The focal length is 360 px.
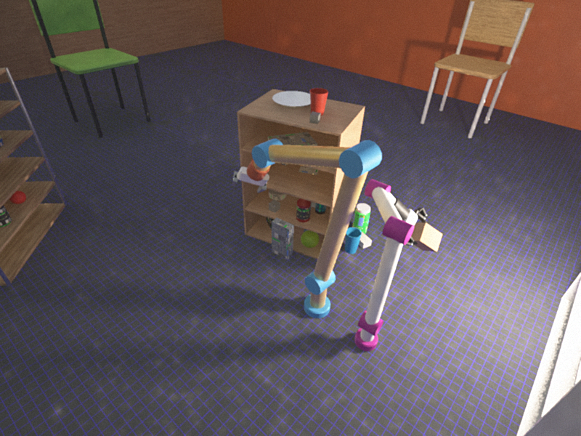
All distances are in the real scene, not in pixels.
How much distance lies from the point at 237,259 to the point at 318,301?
45.4 cm

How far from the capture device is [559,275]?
1.605m

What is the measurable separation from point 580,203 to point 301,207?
1698mm

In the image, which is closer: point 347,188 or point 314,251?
point 347,188

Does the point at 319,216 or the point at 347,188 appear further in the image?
the point at 319,216

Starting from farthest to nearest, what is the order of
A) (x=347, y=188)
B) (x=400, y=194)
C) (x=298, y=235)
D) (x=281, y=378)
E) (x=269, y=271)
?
(x=400, y=194) → (x=298, y=235) → (x=269, y=271) → (x=281, y=378) → (x=347, y=188)

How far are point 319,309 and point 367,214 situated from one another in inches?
21.70

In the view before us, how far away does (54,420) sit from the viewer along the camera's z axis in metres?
1.074

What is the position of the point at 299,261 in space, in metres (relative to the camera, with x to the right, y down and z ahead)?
(0.041, 0.198, 1.627)

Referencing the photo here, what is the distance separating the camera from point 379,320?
1219 mm

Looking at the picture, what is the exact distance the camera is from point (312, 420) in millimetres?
1095

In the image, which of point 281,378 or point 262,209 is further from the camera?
point 262,209

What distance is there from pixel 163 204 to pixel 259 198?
0.578m

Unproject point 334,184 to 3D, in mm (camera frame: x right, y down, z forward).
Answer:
(168, -126, 1379)

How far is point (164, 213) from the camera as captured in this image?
1.881 m

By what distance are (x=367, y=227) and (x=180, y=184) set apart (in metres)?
1.097

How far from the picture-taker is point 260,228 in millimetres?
1793

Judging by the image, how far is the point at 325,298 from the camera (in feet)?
4.513

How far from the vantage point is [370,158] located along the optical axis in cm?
91.8

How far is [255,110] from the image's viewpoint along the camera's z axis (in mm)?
1404

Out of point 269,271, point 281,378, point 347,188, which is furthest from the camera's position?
point 269,271

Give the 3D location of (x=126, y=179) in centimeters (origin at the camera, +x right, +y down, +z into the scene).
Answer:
(-96.8, -22.4, 212.3)

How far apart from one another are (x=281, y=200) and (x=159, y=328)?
2.505 ft
